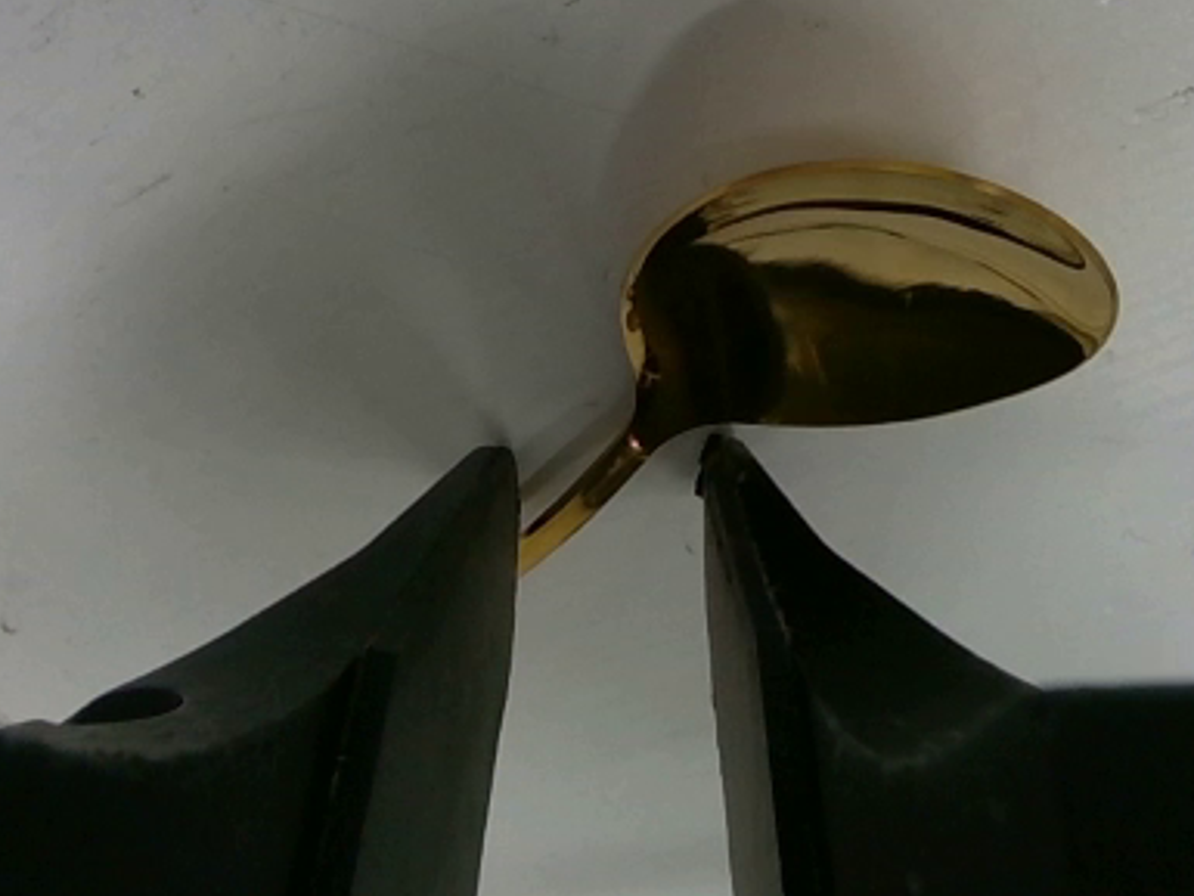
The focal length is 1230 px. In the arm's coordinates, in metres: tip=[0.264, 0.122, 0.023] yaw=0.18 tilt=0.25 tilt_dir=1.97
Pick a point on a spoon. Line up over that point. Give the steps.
Spoon: at (879, 299)
Going straight down, the gripper lands at: (608, 463)
Gap right in the picture ≈ 0.030 m
Gap up in the picture ≈ 0.030 m
Picture right, in the arm's axes = (cos(yaw), sin(yaw)) = (cos(0.18), sin(0.18)) = (0.984, 0.179)
Picture up, in the arm's axes = (-sin(yaw), cos(yaw)) = (-0.179, 0.984)
Move = gap right × picture right + gap up × picture up = 0.030 × (0.984, 0.179) + 0.030 × (-0.179, 0.984) = (0.024, 0.035) m
Target = tip + move = (0.264, 0.122) + (0.024, 0.035) = (0.288, 0.157) m
Distance to move = √(0.024² + 0.035²) = 0.042 m
Already lined up (within 0.02 m)? 0.042 ≥ 0.02, so no
